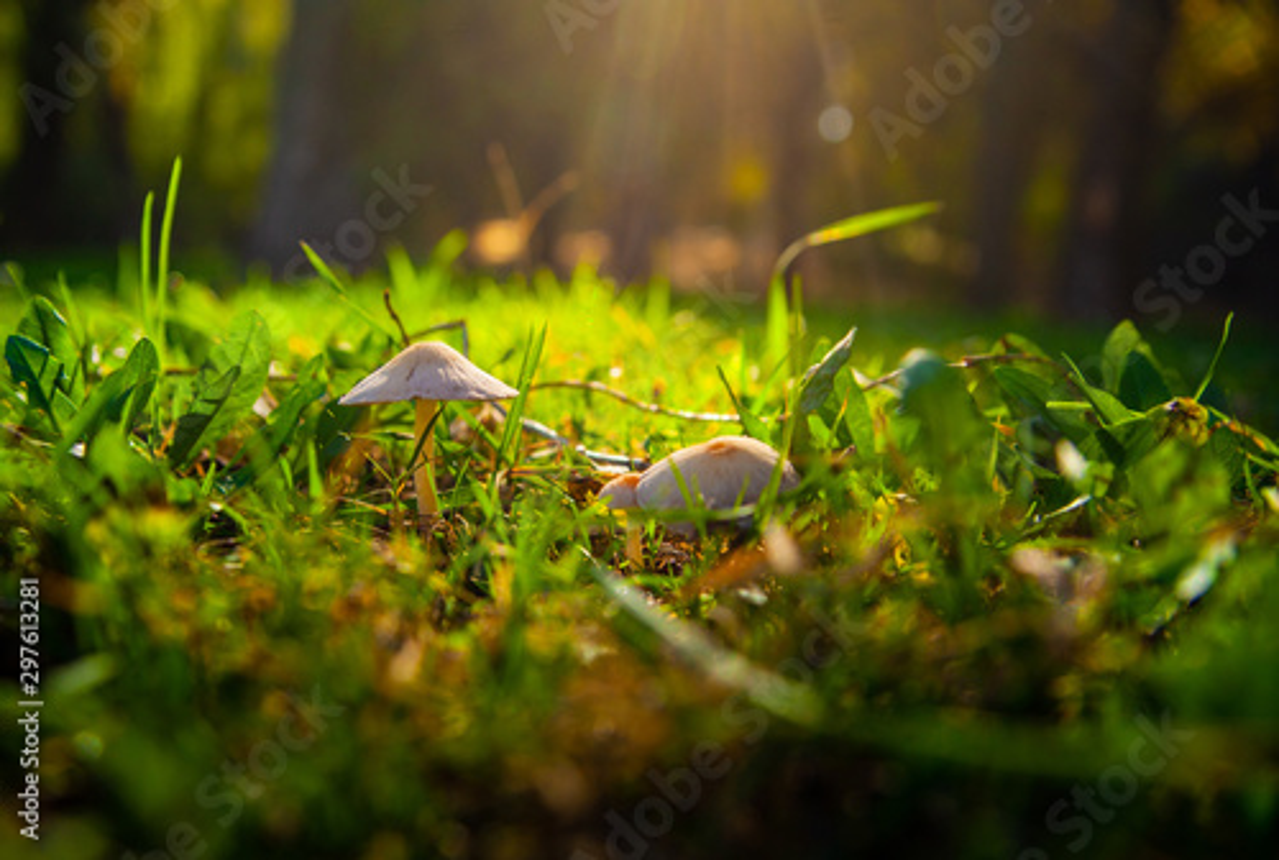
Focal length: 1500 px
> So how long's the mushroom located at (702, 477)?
4.0 cm.
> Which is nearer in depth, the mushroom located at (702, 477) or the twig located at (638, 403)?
The mushroom.
